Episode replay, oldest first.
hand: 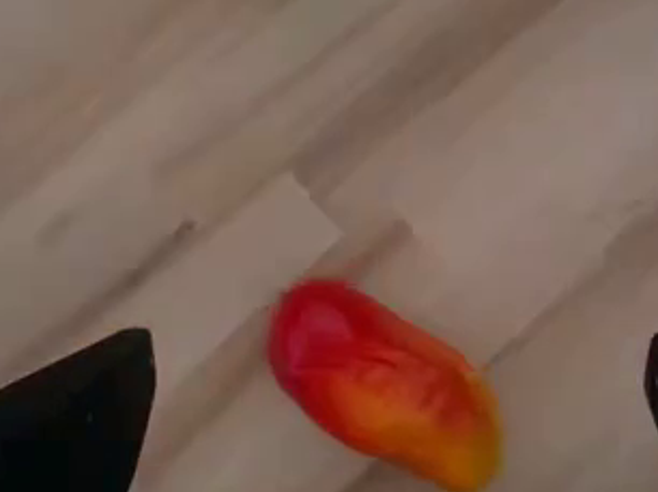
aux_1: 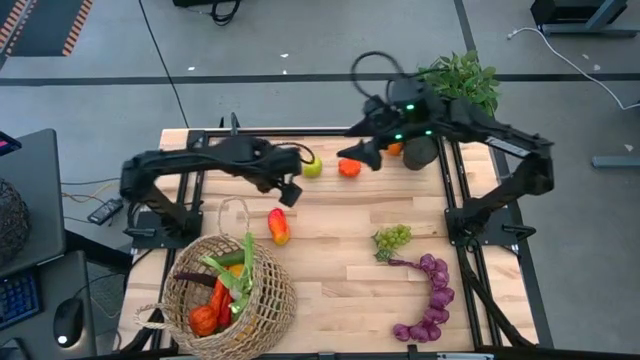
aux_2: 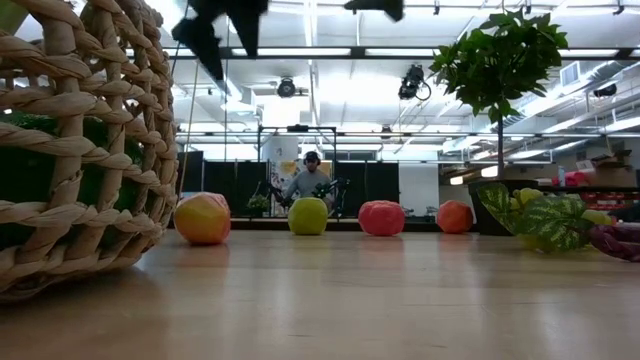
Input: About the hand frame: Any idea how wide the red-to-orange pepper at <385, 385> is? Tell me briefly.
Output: About 58 millimetres, judging by the image.
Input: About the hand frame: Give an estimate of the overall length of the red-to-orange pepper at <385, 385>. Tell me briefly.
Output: I make the red-to-orange pepper at <385, 385> about 117 millimetres.
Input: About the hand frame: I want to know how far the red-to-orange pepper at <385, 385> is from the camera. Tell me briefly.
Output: Approximately 286 millimetres.
